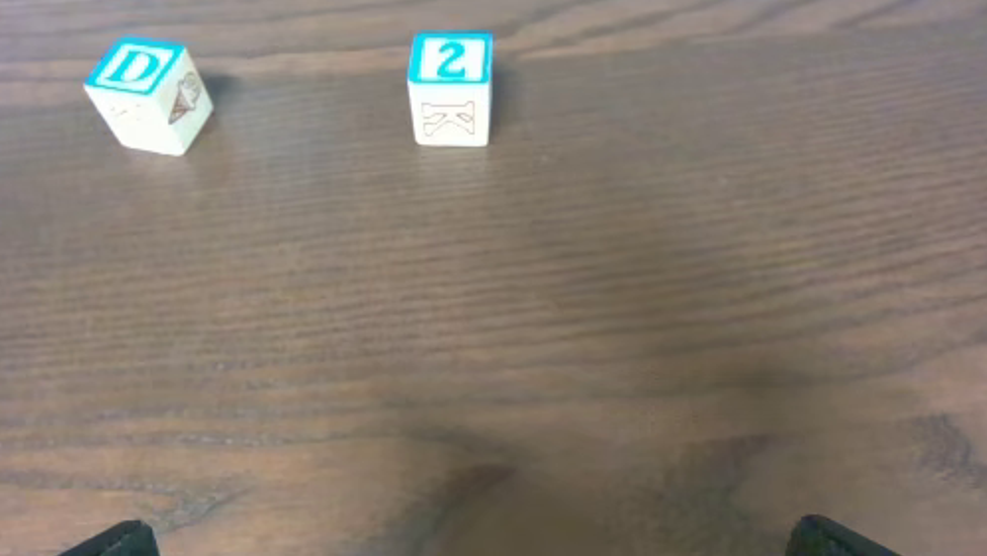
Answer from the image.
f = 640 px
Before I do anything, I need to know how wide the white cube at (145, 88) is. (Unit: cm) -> About 4.0 centimeters.
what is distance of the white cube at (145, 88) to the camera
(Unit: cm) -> About 23.7 centimeters.
